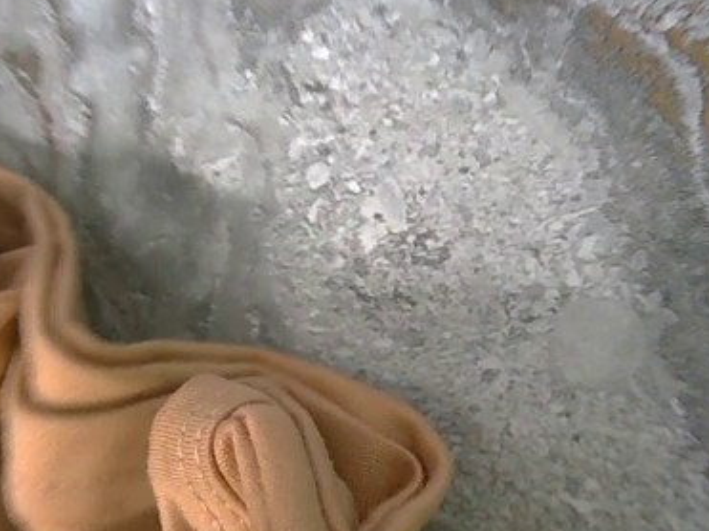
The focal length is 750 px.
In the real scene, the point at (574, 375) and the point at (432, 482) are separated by 2.4 cm, point to point.
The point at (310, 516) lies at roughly 7.7 cm from the camera.
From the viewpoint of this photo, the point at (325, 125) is 11.5 cm away.
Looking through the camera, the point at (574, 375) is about 9.9 cm away.
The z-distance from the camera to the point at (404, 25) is 11.2 cm.
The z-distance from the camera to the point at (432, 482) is 9.4 cm.
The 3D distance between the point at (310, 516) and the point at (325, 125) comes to 6.1 cm.
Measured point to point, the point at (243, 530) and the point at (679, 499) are 5.4 cm apart.
